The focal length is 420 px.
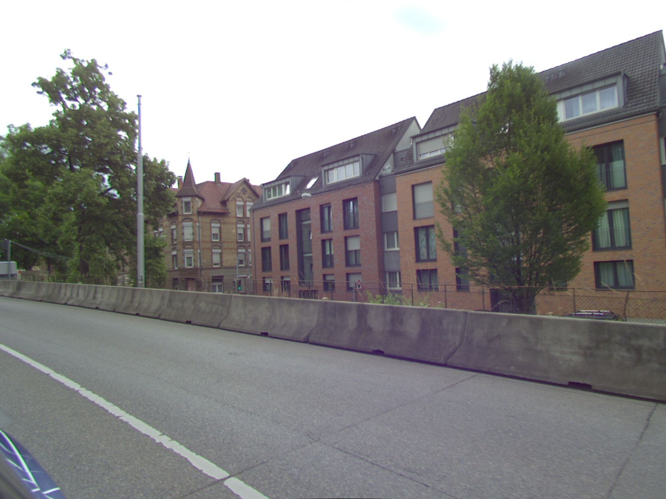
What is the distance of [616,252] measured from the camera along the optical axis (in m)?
19.0

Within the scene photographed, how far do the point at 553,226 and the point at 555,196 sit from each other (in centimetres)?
113

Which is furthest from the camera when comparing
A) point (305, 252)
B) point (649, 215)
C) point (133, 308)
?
point (305, 252)

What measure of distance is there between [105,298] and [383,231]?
63.8 feet

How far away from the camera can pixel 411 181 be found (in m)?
27.3

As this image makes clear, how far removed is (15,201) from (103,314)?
118ft

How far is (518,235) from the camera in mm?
9730

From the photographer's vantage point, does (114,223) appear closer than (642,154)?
No

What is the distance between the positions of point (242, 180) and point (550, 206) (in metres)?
49.8

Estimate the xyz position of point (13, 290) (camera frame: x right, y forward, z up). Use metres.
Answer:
(-16.02, 21.40, -1.99)

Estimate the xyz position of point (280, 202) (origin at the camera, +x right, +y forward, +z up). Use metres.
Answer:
(-4.66, 37.34, 4.10)

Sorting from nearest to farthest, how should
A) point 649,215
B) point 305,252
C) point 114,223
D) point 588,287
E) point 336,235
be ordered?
point 649,215, point 588,287, point 114,223, point 336,235, point 305,252

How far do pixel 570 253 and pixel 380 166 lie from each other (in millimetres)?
21544

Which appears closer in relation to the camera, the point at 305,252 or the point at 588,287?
the point at 588,287

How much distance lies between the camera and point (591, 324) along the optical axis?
17.5m

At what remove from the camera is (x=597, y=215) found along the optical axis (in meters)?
9.22

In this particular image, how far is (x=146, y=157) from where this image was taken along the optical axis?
953 inches

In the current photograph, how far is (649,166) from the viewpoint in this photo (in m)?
18.1

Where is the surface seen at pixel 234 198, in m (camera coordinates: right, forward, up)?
(-12.81, 54.45, 6.45)

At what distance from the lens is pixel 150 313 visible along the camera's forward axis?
1223 cm

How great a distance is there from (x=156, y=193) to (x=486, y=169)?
21.7m

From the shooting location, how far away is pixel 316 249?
3403 cm

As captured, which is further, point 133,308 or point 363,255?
point 363,255
